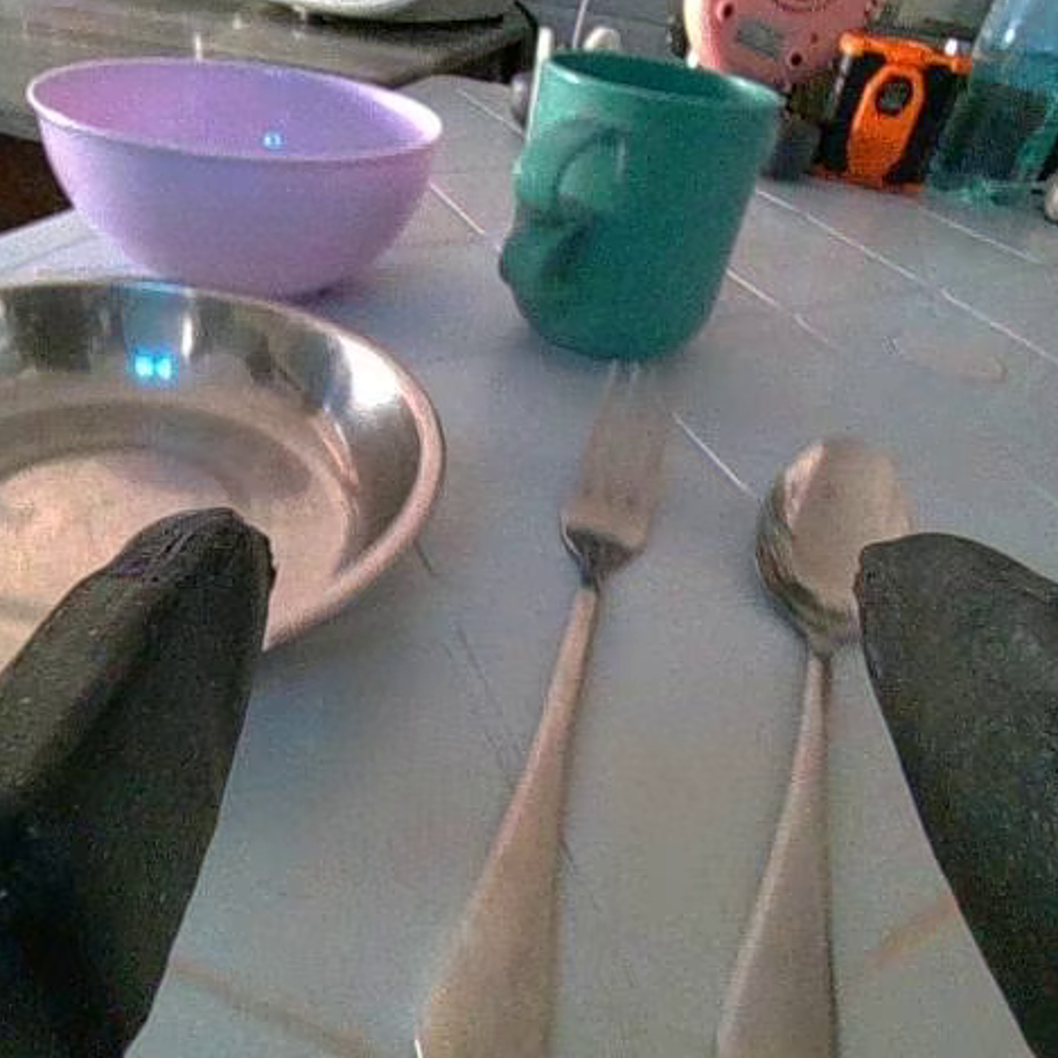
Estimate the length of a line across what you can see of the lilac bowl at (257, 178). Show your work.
Real size ≈ 12.1 cm
Endpoints: (46, 146), (419, 203)
Apparent size = √((419 - 46)² + (203 - 146)²) = 377 px
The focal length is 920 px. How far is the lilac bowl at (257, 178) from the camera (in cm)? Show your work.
Distance = focal length × real size / apparent size = 920 × 12.1 / 377 = 29.5 cm
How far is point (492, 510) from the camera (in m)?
0.248
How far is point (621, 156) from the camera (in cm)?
27.4
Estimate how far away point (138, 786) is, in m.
0.068
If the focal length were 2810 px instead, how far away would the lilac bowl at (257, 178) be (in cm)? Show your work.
Distance = focal length × real size / apparent size = 2810 × 12.1 / 377 = 90.2 cm
